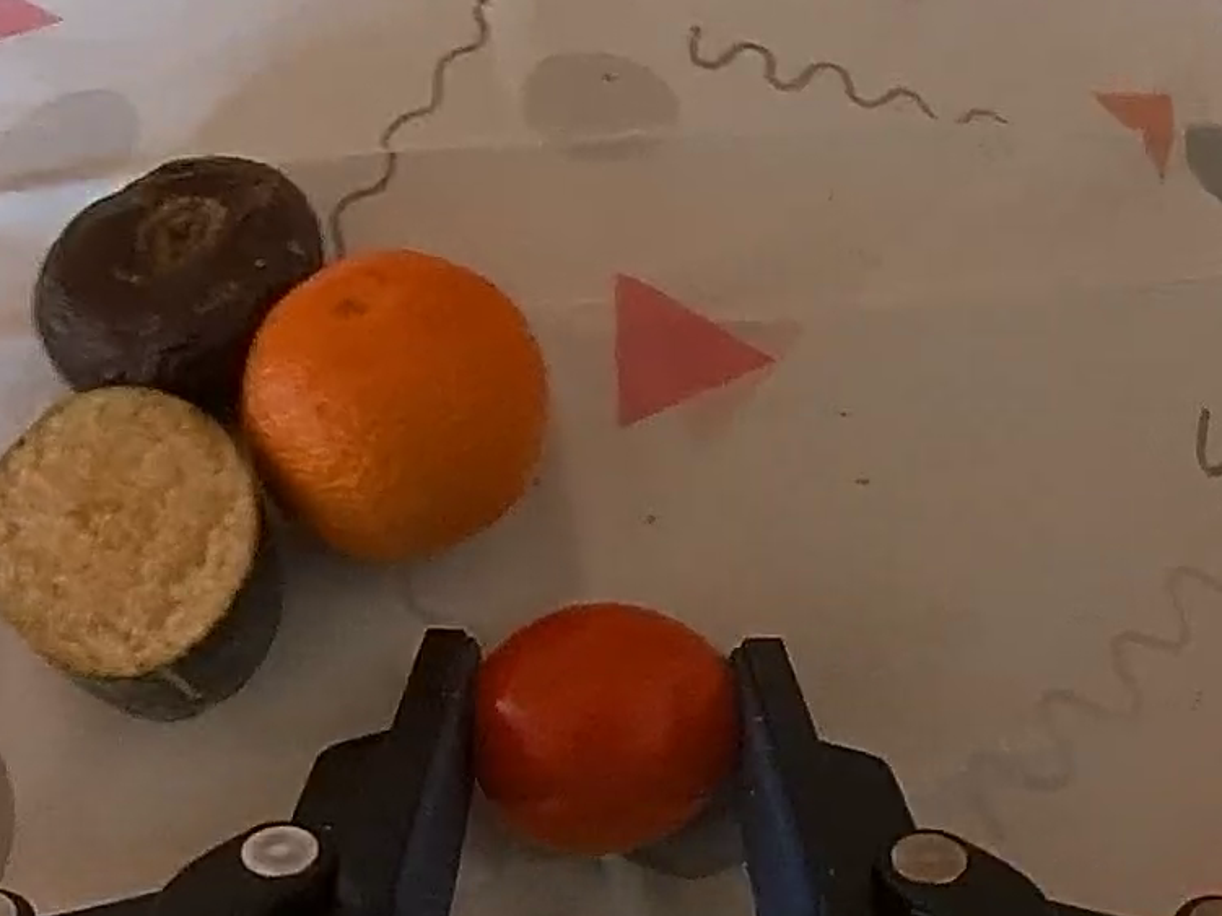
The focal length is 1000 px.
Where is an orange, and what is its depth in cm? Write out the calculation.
Location: (392, 379)
Edge pixels: (261, 469), (531, 334)
Span in pixels = sqrt((531 - 261)^2 + (469 - 334)^2) = 302 px
True span ≈ 3.6 cm
Depth = focal length * true span / span in pixels = 1000 * 3.6 / 302 = 11.9 cm
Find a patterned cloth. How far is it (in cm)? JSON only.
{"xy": [1089, 262], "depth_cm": 17.6}
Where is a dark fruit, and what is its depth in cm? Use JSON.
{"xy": [158, 285], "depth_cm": 12.6}
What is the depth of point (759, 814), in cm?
9.4
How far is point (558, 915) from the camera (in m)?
0.108
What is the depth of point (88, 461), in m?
0.107
